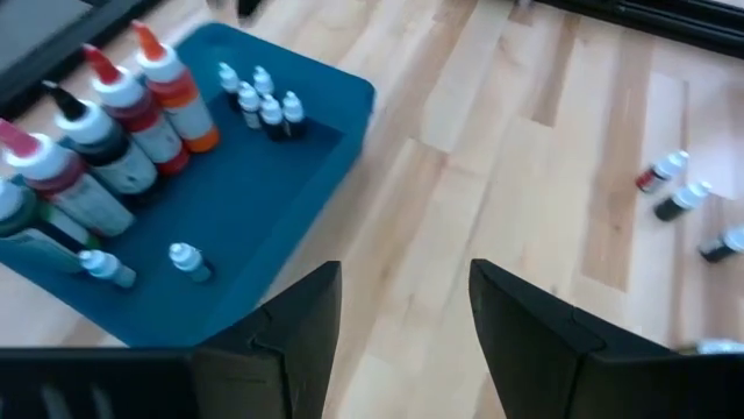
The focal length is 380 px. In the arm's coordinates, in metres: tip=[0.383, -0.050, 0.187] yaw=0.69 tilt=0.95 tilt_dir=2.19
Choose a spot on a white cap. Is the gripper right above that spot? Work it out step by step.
White cap: pixel (184, 255)
Spot straight below the gripper: (367, 388)
Gap right in the image ≈ -0.130 m
Gap up in the image ≈ 0.076 m
Image right, in the arm's axes = (cos(yaw), sin(yaw)) = (cos(0.69), sin(0.69)) = (0.771, 0.637)
Image up, in the arm's axes = (-sin(yaw), cos(yaw)) = (-0.637, 0.771)
Move = gap right · image right + gap up · image up = -0.130 · (0.771, 0.637) + 0.076 · (-0.637, 0.771) = (-0.149, -0.024) m
Goal = tip + move = (0.383, -0.050) + (-0.149, -0.024) = (0.234, -0.074) m
Length of the move = √((-0.149)² + (-0.024)²) = 0.151 m
Lined up (within 0.02 m)? 0.151 ≥ 0.02, so no
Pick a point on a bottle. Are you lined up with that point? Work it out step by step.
Bottle: pixel (171, 85)
Spot straight below the gripper: (367, 388)
Gap right in the image ≈ -0.158 m
Gap up in the image ≈ 0.198 m
Image right, in the arm's axes = (cos(yaw), sin(yaw)) = (cos(0.69), sin(0.69)) = (0.771, 0.637)
Image up, in the arm's axes = (-sin(yaw), cos(yaw)) = (-0.637, 0.771)
Move = gap right · image right + gap up · image up = -0.158 · (0.771, 0.637) + 0.198 · (-0.637, 0.771) = (-0.248, 0.052) m
Goal = tip + move = (0.383, -0.050) + (-0.248, 0.052) = (0.135, 0.002) m
Length of the move = √((-0.248)² + 0.052²) = 0.253 m
Lined up (within 0.02 m)? 0.253 ≥ 0.02, so no
